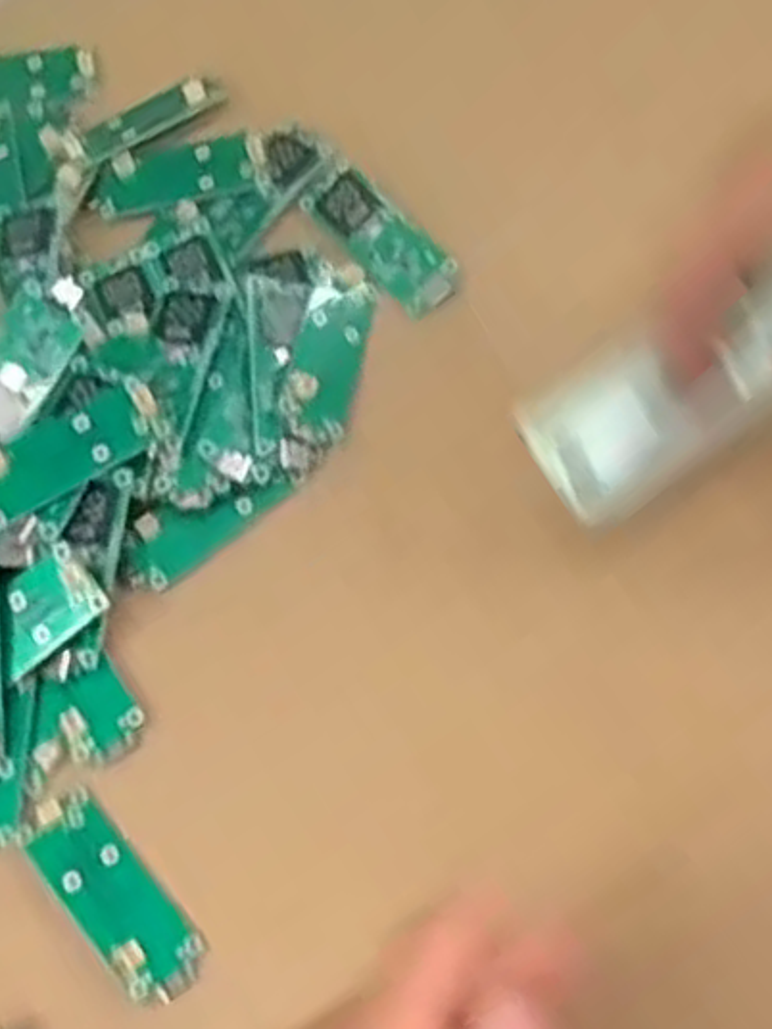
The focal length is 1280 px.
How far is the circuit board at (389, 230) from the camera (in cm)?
34.8
